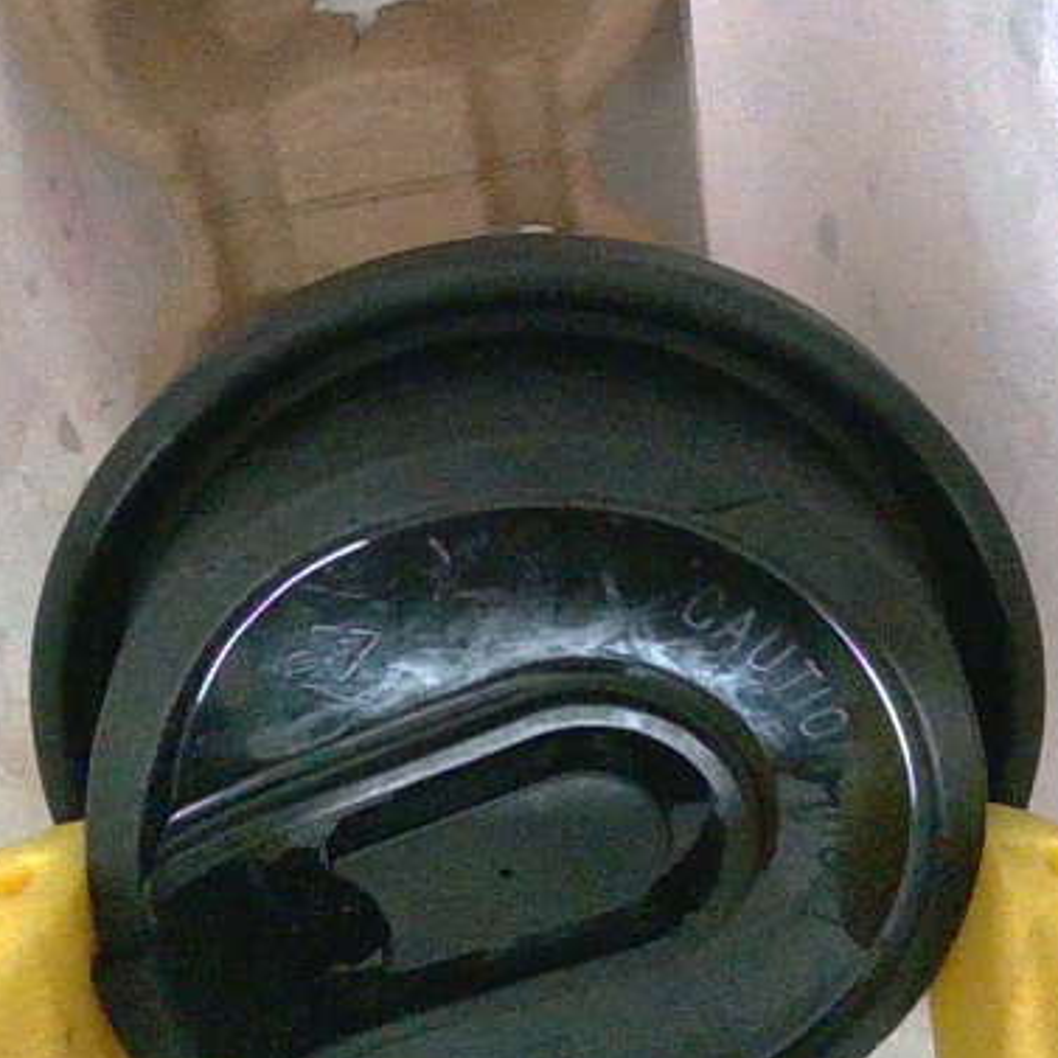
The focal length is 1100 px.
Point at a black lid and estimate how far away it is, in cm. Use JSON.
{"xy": [537, 627], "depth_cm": 7.6}
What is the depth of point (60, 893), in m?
0.078
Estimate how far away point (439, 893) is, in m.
0.082
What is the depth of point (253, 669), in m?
0.077
